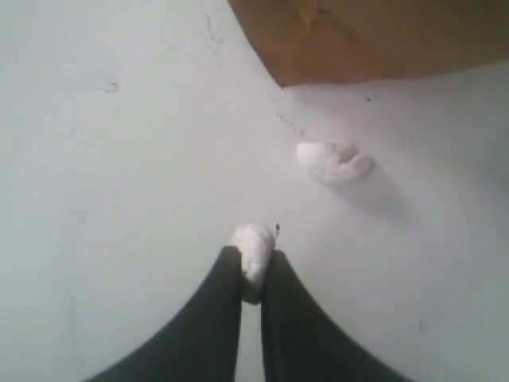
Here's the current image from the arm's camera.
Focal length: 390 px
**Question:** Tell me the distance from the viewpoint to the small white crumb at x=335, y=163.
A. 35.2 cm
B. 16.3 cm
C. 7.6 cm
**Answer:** B.

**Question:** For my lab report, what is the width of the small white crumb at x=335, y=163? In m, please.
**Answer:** 0.018 m.

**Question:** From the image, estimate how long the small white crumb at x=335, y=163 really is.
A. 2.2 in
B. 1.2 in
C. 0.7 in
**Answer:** B.

